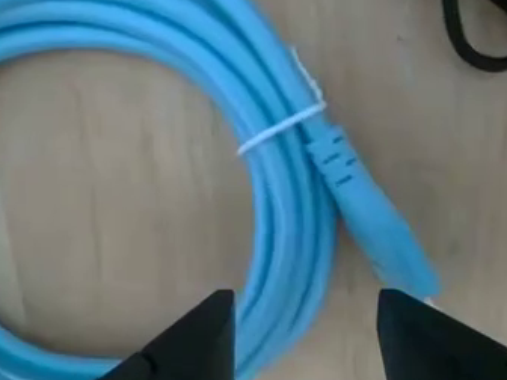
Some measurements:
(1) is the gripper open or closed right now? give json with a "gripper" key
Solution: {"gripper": "open"}
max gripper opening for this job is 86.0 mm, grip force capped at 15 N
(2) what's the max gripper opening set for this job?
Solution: the max gripper opening is set to 86.0 mm.
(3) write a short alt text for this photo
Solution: a bundled blue cable lies on a light wooden surface with black gripper fingers at the bottom edge.
(4) Figure out the distance from the fingertips to the coil at (74, 5). [inches] No need to be exact. Say it as you would aloud.
Solution: three inches
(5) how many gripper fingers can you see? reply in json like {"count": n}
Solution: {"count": 2}
